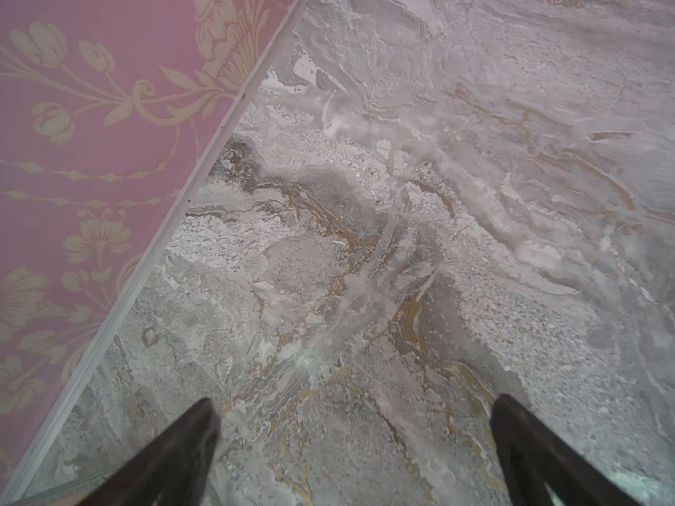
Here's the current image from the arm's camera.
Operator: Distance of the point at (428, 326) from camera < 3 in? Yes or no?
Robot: no
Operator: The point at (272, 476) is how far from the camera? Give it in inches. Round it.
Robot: 6 in
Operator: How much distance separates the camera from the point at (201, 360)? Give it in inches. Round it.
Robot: 8 in
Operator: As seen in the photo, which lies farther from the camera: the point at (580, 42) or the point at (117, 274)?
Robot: the point at (117, 274)
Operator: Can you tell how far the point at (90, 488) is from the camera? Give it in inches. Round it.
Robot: 7 in
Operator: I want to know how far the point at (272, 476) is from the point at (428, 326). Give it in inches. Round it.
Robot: 5 in
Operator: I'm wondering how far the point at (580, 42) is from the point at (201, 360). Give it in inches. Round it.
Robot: 14 in
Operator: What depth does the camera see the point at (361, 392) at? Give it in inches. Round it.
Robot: 6 in
